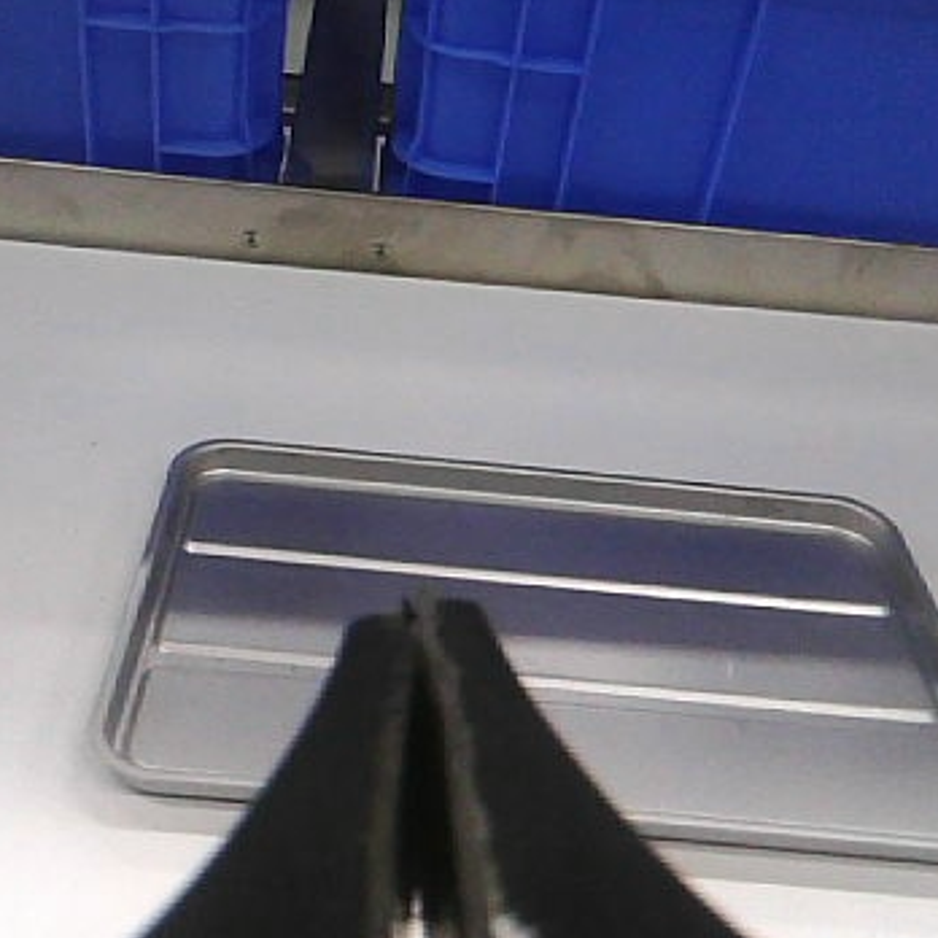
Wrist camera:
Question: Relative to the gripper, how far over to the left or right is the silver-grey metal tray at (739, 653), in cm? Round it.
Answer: right: 10cm

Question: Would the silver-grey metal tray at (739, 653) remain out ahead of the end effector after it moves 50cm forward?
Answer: no

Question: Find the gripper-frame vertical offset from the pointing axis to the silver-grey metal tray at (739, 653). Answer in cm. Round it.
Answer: down: 15cm

